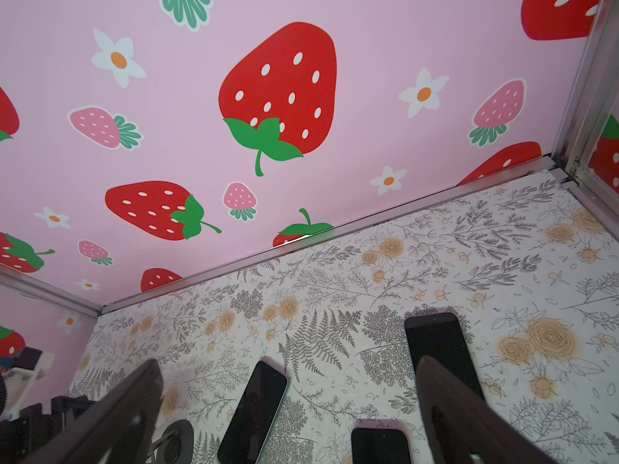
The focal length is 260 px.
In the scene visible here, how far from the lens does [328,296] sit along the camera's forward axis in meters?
0.482

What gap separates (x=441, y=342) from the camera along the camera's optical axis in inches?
14.59

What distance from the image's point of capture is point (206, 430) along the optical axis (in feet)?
1.443

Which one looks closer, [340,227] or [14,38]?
[14,38]

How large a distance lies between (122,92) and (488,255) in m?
0.578

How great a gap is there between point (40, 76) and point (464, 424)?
0.532m

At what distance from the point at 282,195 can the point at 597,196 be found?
494mm

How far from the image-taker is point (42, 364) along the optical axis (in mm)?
338

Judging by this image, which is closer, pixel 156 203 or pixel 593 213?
pixel 593 213

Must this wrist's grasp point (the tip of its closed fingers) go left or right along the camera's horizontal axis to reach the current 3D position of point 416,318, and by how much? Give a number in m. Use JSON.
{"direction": "right", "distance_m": 0.161}

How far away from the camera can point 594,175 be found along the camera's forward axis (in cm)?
44.2

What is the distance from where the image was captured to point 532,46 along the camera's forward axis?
351 mm

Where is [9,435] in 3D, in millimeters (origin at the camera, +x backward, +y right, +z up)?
(-282, -354, -224)

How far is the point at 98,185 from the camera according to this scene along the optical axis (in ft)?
1.494

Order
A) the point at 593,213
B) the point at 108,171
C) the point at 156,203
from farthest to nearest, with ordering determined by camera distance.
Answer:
the point at 156,203 → the point at 108,171 → the point at 593,213

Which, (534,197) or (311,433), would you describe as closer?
(311,433)

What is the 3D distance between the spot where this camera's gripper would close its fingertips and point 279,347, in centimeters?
40.1

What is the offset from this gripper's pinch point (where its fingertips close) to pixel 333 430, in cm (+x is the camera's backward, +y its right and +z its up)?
(-27.6, 3.9, -20.9)

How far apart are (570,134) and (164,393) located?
832mm

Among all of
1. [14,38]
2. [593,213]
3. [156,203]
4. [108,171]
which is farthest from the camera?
[156,203]

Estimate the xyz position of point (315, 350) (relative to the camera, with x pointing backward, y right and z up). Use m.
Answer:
(-0.440, 0.009, -0.184)

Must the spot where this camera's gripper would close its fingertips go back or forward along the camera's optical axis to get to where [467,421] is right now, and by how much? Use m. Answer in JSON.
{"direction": "back", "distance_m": 0.023}

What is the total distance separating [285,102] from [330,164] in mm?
130

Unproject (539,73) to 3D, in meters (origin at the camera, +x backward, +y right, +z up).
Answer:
(-0.377, 0.311, 0.202)

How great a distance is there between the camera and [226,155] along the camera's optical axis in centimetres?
43.0

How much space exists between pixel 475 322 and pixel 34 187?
2.520ft

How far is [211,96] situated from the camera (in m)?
0.359
